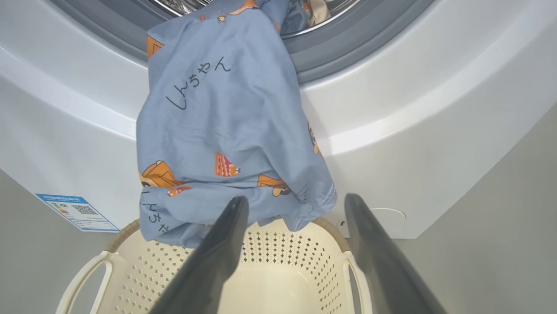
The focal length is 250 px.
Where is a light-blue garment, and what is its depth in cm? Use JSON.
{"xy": [227, 144], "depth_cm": 17.5}
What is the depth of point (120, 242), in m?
0.271
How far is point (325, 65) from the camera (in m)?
0.194
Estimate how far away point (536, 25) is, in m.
0.157
